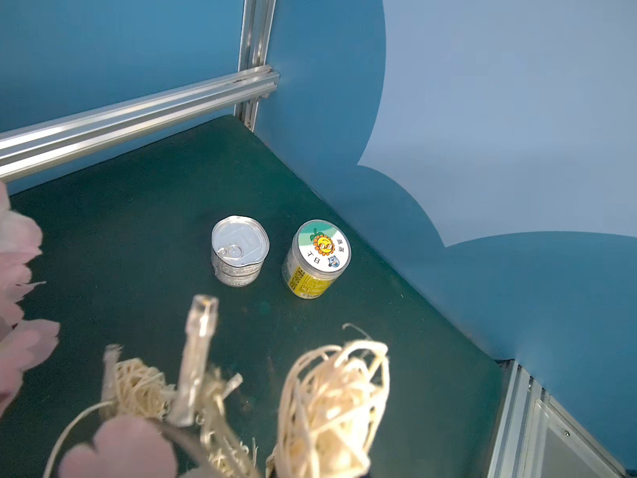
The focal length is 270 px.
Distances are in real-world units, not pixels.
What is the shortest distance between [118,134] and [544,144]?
532 mm

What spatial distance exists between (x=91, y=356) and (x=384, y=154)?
18.30 inches

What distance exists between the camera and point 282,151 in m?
0.576

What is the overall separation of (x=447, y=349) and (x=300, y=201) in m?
0.365

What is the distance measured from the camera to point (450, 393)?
17.08 inches

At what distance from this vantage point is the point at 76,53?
1.049 ft

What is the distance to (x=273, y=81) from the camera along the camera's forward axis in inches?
19.28

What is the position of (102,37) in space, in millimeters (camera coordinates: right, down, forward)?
(-251, -219, 328)

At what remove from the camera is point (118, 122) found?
1.178 ft

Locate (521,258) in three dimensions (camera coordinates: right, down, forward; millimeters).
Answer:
(311, 29, 409)

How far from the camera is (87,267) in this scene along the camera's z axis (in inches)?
12.72

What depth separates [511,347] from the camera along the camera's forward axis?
503 millimetres

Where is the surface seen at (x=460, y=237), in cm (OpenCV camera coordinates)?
(23.8, 0.0, 44.8)

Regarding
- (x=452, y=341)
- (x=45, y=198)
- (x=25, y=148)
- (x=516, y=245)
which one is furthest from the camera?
(x=452, y=341)

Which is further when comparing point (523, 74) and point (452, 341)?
point (452, 341)

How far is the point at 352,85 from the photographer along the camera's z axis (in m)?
0.423

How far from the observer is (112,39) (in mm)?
336

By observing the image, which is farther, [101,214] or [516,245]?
[516,245]

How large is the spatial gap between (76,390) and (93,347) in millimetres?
40

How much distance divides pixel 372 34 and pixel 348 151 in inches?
6.18

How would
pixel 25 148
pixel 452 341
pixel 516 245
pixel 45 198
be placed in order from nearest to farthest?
pixel 25 148, pixel 45 198, pixel 516 245, pixel 452 341

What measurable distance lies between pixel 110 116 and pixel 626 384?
0.847m
